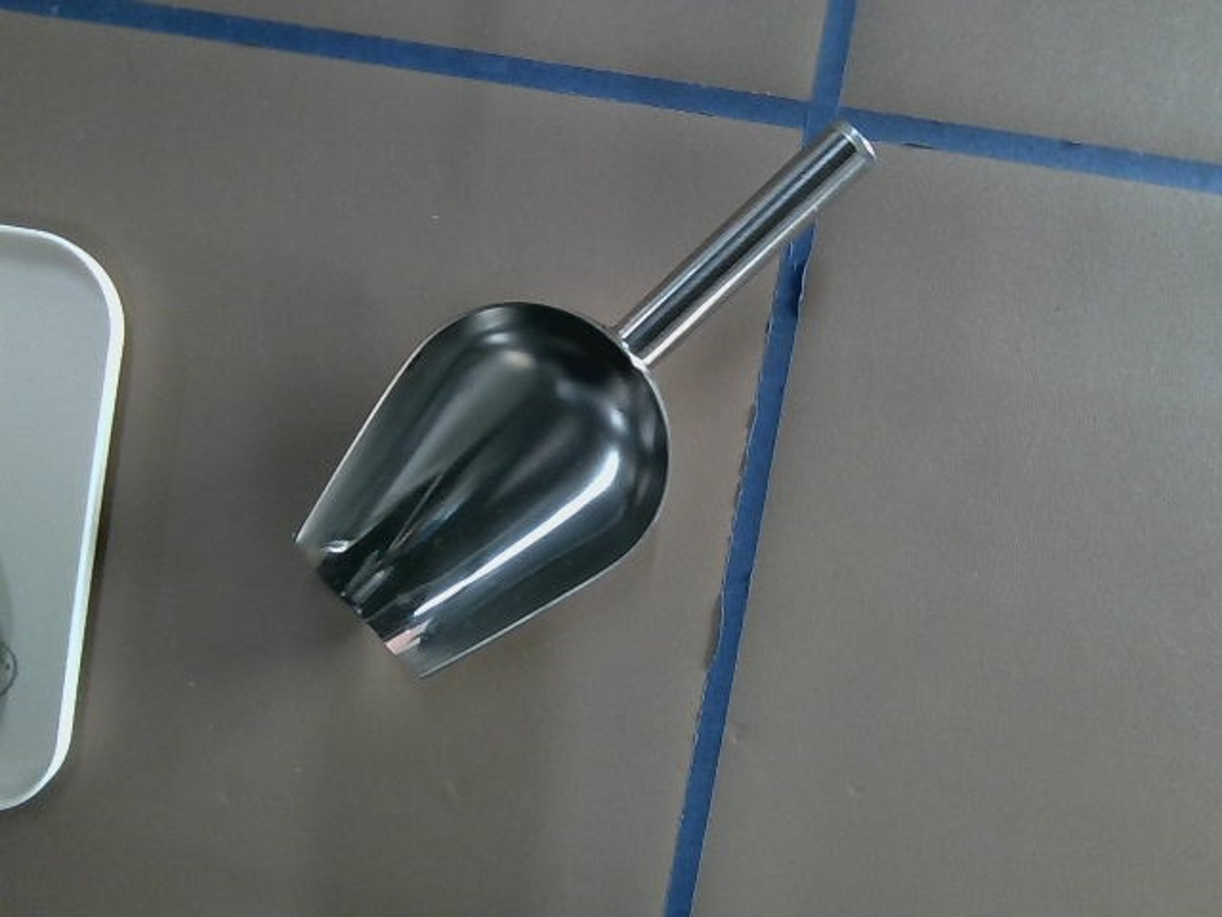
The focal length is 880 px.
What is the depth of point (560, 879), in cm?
34.2
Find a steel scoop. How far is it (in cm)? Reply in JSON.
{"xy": [503, 472], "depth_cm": 30.4}
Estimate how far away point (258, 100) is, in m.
0.33
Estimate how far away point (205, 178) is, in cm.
33.0
